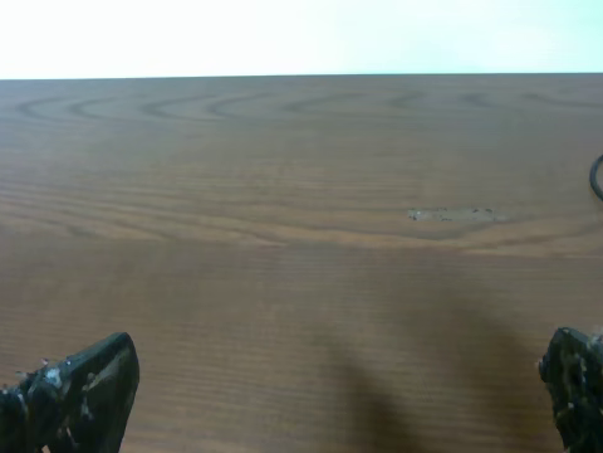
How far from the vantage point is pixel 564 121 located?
0.430m

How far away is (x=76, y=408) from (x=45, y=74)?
752 millimetres

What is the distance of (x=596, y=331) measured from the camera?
0.809ft

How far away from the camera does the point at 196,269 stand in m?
0.328

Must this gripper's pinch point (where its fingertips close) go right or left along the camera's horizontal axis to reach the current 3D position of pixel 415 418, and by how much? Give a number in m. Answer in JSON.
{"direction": "right", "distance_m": 0.057}

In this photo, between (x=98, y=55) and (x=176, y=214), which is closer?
(x=176, y=214)

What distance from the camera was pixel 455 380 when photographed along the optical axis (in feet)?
0.775

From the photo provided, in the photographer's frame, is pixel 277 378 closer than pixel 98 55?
Yes

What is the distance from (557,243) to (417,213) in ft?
0.365

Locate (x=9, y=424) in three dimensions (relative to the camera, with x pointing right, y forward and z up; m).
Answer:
(-0.046, 0.067, -0.031)

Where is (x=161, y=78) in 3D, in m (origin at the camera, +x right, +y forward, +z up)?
(-0.210, 0.631, 0.223)

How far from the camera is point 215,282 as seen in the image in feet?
1.040

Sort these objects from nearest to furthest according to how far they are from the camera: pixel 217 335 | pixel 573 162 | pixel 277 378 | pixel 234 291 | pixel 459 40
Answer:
pixel 277 378
pixel 217 335
pixel 234 291
pixel 573 162
pixel 459 40

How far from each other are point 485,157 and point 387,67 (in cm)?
23.8

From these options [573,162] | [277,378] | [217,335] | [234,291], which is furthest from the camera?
[573,162]

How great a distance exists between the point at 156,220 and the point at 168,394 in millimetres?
172

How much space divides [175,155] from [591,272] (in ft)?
1.343

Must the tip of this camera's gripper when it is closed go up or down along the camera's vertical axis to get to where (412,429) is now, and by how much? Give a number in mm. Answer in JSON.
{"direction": "down", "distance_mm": 77}

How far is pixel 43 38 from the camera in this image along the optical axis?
2.089 feet

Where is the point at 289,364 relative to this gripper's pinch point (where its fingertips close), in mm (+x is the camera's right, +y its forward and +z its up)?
(-14, 164, -52)

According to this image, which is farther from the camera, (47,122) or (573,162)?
(47,122)

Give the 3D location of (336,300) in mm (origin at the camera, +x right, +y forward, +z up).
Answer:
(25, 291, -52)

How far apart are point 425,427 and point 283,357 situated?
0.094 metres

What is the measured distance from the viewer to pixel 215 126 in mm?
502

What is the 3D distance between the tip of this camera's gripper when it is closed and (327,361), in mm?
170

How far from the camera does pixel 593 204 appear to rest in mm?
329

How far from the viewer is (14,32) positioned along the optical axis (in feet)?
2.093
